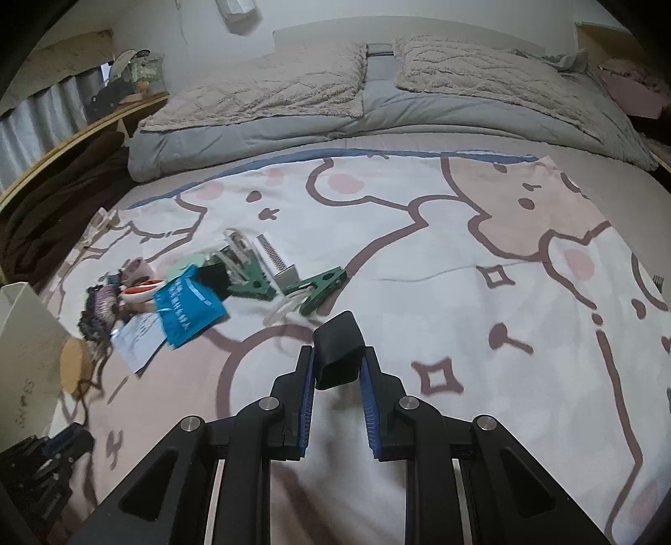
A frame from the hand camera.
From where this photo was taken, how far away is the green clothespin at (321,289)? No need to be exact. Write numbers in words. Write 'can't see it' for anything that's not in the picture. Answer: Twenty centimetres.
